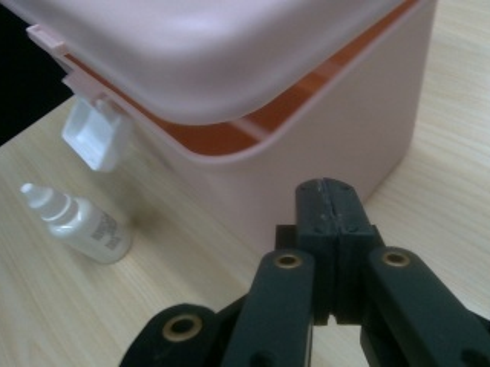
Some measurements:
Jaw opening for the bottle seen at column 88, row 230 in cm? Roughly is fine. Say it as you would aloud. three centimetres
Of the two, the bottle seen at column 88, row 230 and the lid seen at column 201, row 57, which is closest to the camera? the lid
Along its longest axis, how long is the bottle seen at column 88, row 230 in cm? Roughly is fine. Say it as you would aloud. eight centimetres
